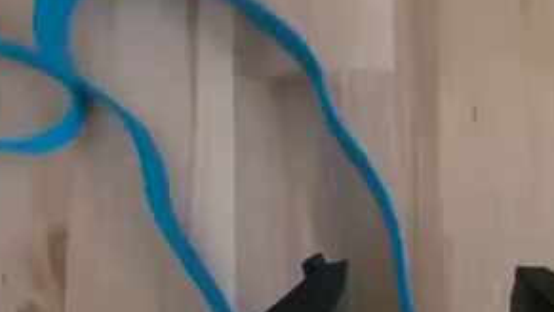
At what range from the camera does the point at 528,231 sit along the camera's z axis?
0.148m

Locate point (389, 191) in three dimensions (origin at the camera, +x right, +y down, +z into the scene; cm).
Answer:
(2.9, 0.9, 15.7)

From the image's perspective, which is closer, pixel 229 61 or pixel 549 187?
pixel 549 187

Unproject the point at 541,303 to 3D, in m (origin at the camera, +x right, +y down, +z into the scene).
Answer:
(0.037, 0.021, 0.082)

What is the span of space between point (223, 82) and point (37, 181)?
55 millimetres

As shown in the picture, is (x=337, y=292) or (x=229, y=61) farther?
(x=229, y=61)

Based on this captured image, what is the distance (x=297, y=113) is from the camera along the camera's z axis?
165 millimetres

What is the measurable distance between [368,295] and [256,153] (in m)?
0.047

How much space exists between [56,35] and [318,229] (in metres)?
0.087

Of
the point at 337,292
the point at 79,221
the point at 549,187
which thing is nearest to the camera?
the point at 337,292

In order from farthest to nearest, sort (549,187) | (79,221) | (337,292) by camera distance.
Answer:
(79,221), (549,187), (337,292)

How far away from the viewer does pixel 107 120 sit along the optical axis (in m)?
0.174

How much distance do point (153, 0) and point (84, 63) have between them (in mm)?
25

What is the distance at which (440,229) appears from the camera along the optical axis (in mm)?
152

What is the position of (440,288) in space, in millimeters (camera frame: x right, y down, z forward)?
(41, 33, 149)

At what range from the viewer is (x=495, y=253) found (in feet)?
0.487

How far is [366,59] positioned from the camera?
16.5 centimetres

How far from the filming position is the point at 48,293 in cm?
16.7

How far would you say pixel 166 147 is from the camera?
17.0cm

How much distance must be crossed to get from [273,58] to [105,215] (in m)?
0.060

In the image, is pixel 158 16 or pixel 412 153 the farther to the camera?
pixel 158 16

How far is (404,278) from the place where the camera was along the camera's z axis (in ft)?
0.492

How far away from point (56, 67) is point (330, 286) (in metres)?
0.111
